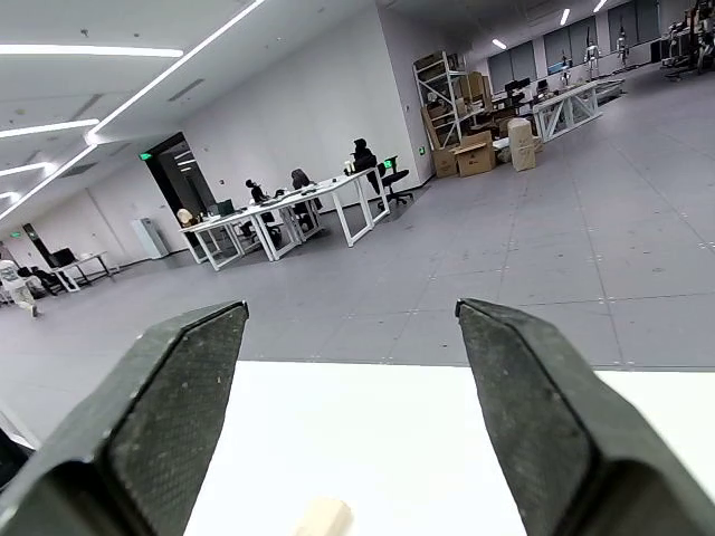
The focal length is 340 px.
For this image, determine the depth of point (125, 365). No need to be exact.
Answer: That's 6 cm.
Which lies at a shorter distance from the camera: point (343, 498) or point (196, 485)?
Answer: It's point (196, 485).
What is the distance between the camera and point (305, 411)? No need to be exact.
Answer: Estimated at 46 cm.
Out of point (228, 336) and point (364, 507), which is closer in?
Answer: I'd say point (228, 336).
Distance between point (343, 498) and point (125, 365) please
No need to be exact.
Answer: Close to 33 cm.
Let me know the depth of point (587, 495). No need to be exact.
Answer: Around 5 cm.
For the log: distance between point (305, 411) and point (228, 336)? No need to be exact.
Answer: Roughly 41 cm in a straight line.
